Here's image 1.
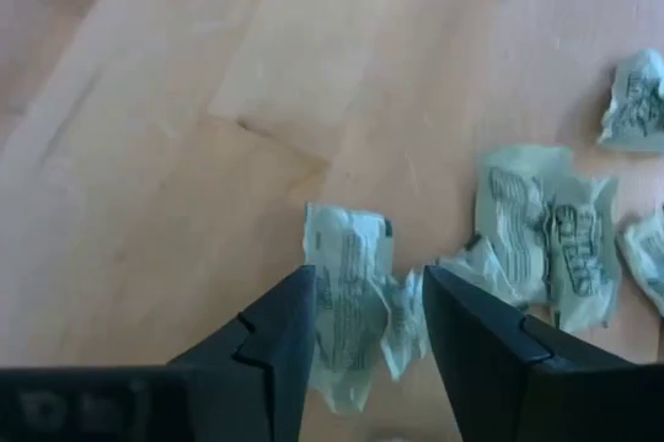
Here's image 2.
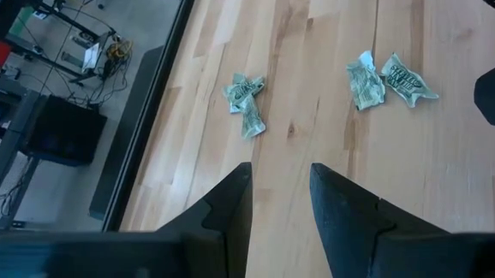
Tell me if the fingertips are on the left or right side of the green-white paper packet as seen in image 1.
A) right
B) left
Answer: B) left
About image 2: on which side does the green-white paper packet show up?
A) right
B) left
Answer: A) right
